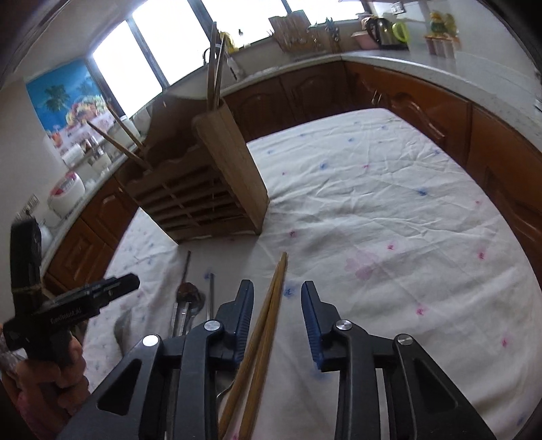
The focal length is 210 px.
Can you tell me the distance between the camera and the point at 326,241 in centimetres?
19.1

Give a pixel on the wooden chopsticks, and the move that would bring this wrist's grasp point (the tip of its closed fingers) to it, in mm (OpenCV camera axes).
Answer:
(268,324), offset (-7, 38, 27)

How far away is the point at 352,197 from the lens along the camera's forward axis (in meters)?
0.214

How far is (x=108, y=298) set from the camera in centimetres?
13.6

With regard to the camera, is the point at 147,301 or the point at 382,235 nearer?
the point at 382,235

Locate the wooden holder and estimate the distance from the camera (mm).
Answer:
(210, 189), 192 mm

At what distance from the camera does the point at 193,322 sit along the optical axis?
7.27 inches

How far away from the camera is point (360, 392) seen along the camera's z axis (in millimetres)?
44

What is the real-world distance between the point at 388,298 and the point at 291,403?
105mm

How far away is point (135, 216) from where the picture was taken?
443 millimetres

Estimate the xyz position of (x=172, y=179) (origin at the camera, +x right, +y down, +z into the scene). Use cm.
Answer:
(-10.4, -5.4, 18.9)

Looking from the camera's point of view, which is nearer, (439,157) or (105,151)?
(439,157)

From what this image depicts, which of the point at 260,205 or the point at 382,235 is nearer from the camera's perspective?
the point at 382,235

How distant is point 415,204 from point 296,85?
1.060 meters

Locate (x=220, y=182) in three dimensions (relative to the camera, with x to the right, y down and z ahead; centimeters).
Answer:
(-5.1, -4.6, 18.5)

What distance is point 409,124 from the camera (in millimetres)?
278

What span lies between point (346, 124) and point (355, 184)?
18.9 centimetres

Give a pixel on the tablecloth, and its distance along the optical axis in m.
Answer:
(389, 203), 0.190 m

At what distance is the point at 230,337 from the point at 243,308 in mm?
21

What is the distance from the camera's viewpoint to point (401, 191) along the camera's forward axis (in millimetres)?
193
